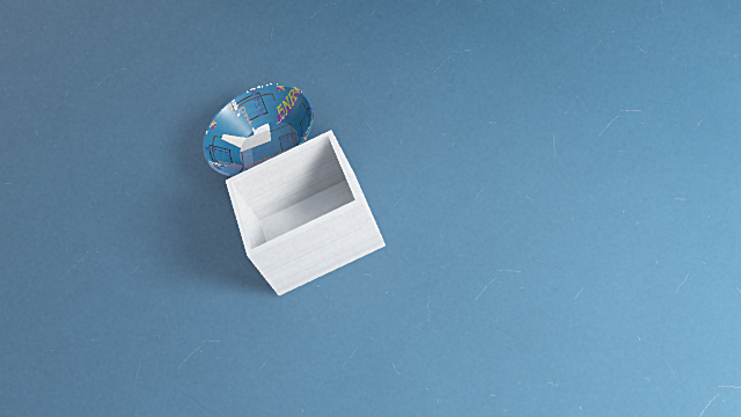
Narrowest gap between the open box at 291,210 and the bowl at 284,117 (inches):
0.9 inches
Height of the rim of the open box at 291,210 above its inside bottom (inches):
2.6 inches
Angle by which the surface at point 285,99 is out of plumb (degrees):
41 deg
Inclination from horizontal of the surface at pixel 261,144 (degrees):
0 deg
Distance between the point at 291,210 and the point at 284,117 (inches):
4.9 inches
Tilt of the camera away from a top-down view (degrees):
40 deg
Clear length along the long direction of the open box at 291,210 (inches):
4.0 inches
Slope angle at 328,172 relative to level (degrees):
90 deg
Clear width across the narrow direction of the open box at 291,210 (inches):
3.4 inches
